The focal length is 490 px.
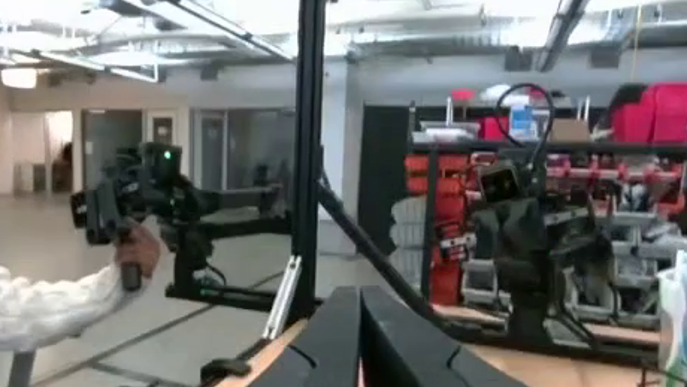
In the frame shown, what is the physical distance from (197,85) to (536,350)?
479.5 centimetres

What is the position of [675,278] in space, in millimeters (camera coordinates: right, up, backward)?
(270, -70, -408)

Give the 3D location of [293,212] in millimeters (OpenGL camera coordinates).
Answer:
(-86, -33, -813)

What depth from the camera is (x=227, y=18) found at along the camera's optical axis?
4.723 m

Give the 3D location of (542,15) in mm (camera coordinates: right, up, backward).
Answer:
(1795, 1604, -4604)

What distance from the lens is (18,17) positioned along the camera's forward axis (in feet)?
14.264

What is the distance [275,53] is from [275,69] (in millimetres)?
165

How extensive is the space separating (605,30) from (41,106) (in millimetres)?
5439

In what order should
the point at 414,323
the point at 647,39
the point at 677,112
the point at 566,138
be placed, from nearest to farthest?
the point at 414,323 → the point at 677,112 → the point at 566,138 → the point at 647,39

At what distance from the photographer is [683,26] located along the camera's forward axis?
4.458 m

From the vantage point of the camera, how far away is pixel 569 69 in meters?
4.820

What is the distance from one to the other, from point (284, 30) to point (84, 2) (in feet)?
6.109

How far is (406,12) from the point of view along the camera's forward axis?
476.4 centimetres

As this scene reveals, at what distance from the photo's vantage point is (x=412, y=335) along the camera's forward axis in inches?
3.07

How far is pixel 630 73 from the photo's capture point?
15.177 ft

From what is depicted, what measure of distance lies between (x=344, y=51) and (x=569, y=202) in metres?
4.819

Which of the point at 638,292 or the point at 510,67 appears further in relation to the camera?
the point at 510,67

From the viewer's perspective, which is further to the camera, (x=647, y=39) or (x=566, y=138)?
(x=647, y=39)

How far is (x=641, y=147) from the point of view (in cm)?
208.9

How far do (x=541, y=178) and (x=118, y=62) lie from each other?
5.066 metres

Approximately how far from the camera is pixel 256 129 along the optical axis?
497.5 centimetres

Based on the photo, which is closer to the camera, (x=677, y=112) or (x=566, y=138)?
(x=677, y=112)

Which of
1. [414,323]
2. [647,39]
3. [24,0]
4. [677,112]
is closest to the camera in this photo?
[414,323]
